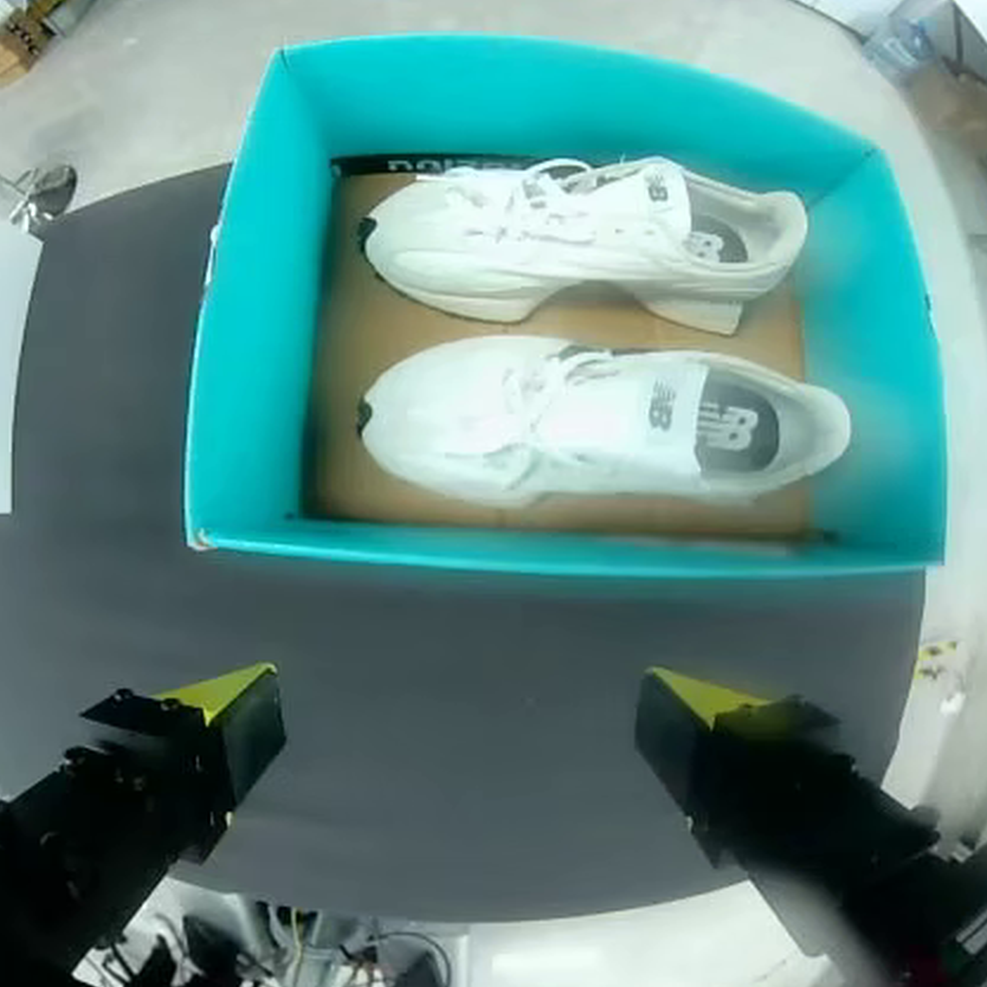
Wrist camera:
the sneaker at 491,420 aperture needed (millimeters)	77
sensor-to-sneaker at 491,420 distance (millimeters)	259
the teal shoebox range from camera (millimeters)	238
